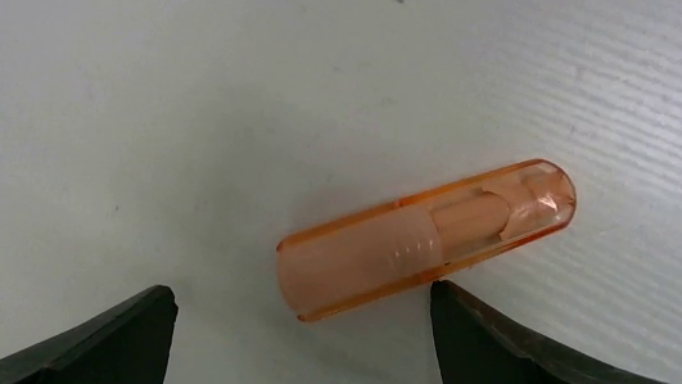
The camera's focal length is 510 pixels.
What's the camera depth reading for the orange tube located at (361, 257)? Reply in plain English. Depth: 14.8 cm.
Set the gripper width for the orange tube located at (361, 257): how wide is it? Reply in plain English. I'd put it at 2.4 cm.
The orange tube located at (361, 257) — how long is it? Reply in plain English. 8.9 cm.
